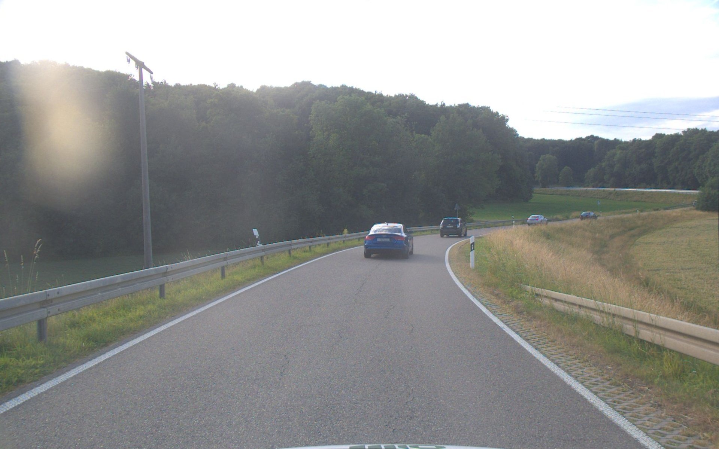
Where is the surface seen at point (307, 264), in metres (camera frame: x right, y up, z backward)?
(-1.96, -1.41, -20.33)

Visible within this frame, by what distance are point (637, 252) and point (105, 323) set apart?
62190 mm

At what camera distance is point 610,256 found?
6175cm

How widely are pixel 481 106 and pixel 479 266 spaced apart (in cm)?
2460

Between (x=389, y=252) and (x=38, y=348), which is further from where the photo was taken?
(x=389, y=252)

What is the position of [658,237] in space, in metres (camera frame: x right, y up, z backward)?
(36.52, -2.02, -75.43)

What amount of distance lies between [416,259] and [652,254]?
144 feet

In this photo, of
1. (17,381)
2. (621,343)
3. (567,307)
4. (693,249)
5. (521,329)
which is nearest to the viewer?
(17,381)

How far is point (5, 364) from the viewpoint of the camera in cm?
600

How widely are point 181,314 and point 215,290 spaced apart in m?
2.75

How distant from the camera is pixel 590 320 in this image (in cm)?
853

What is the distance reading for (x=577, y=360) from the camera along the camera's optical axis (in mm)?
6892

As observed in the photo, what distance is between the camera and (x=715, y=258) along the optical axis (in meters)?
54.2

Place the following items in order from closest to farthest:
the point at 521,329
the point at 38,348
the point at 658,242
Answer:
the point at 38,348
the point at 521,329
the point at 658,242

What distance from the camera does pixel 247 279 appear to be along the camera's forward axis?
15.1 metres

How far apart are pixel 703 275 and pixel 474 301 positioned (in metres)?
40.6

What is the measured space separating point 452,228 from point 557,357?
1690 inches

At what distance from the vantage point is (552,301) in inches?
414

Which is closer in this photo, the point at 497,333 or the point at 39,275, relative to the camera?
the point at 497,333

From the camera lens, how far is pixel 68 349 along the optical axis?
6863mm

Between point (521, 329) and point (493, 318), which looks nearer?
point (521, 329)

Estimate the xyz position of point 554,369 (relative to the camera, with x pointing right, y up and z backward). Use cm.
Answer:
(201, -151, -643)

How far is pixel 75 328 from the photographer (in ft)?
25.2
